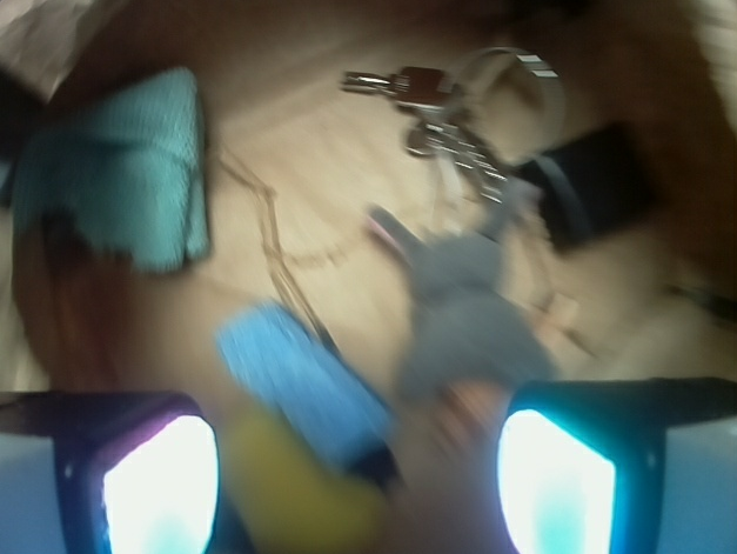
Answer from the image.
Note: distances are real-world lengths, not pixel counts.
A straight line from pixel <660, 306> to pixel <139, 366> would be 9.2 inches long.
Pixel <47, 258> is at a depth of 6.2 inches.
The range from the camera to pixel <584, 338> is 6.7 inches.
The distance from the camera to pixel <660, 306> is 6.8 inches.
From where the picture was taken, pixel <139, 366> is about 6.3 inches away.
